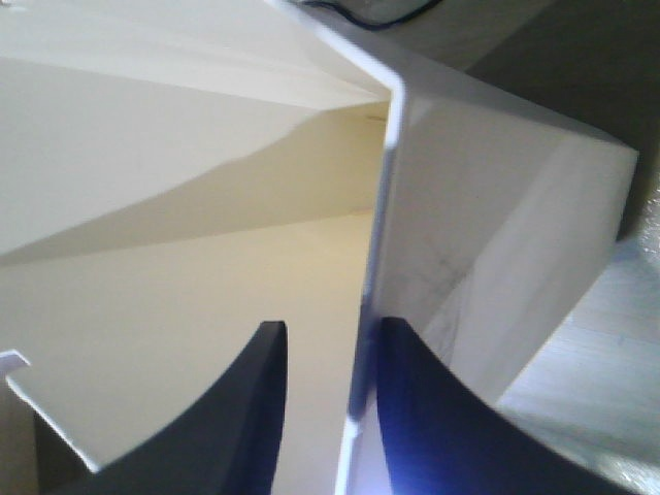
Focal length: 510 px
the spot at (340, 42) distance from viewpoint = 5 in
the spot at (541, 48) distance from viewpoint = 23 in
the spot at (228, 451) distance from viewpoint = 3 in
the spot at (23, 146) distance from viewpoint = 15 in
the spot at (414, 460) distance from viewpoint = 3 in
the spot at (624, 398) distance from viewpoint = 22 in
